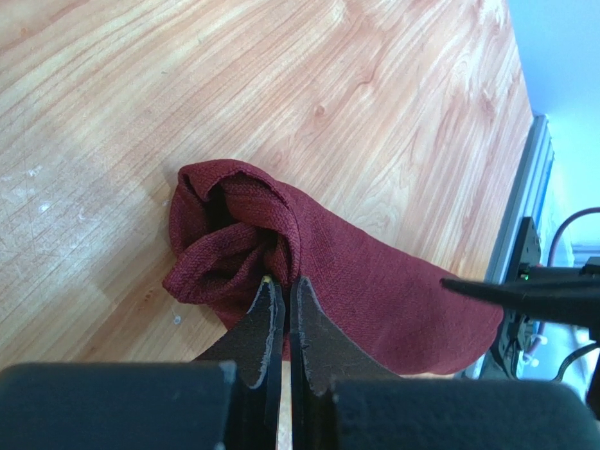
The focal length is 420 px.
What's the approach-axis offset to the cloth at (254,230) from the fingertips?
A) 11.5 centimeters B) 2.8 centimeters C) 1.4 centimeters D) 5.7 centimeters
C) 1.4 centimeters
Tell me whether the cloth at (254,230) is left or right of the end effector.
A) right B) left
B) left
